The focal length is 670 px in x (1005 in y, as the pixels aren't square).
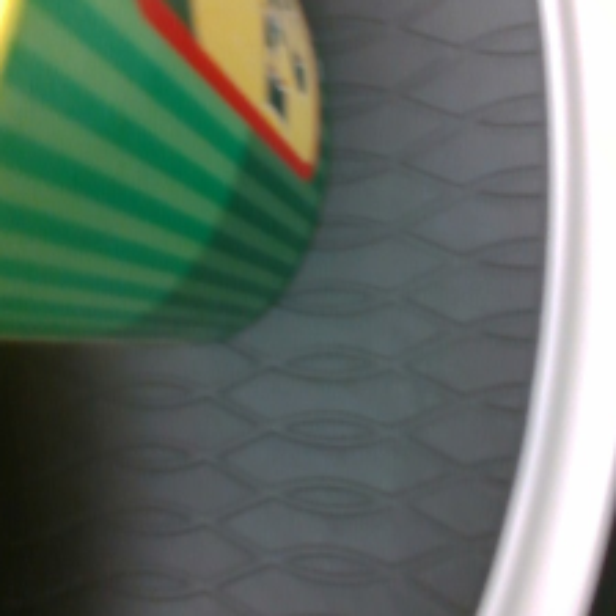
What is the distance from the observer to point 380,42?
0.504ft

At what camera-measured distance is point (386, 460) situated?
0.150 meters

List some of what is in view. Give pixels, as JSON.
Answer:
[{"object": "green striped container", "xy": [138, 180]}]

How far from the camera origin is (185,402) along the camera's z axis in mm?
160

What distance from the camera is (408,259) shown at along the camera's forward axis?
0.150 m

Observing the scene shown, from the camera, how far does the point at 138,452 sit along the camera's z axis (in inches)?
6.41

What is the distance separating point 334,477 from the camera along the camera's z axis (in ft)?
0.500

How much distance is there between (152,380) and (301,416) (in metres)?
0.037

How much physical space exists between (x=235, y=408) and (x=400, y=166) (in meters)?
0.053

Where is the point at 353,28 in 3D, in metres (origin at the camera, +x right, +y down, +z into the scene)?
(0.008, -0.043, 0.155)

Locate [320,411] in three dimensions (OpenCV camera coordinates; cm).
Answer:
(0.1, 1.6, 15.3)

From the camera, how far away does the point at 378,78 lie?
0.153 metres

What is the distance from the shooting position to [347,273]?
153 millimetres

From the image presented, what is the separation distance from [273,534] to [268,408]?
19 millimetres
